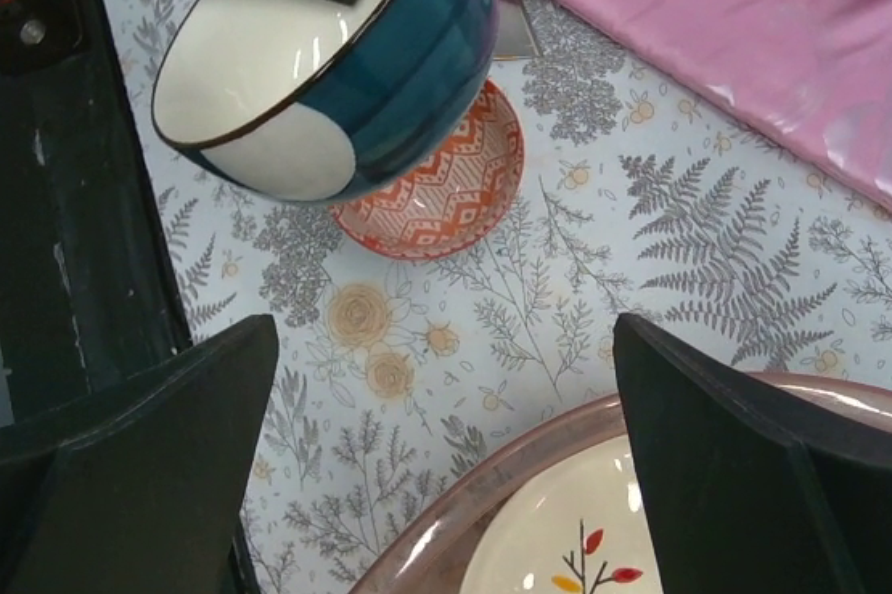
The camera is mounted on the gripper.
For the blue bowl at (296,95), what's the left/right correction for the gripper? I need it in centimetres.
left: 3.5 centimetres
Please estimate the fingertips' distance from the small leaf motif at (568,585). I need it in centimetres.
19.7 centimetres
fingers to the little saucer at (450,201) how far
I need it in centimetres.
24.7 centimetres
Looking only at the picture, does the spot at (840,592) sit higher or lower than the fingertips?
lower
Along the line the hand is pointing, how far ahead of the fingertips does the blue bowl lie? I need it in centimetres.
4.4 centimetres
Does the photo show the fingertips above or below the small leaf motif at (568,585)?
above
